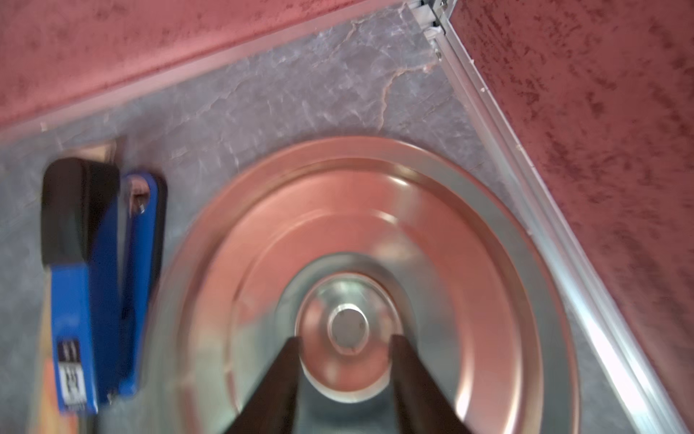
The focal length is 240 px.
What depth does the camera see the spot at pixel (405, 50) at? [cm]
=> I'd estimate 23.1 centimeters.
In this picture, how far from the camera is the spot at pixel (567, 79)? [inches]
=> Its depth is about 8.1 inches.
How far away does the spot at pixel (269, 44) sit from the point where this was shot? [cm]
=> Approximately 22.9 centimeters.
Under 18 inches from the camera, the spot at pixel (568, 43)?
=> Yes
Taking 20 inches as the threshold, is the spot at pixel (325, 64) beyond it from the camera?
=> No
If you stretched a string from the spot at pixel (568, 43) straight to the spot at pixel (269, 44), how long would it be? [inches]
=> approx 10.1 inches
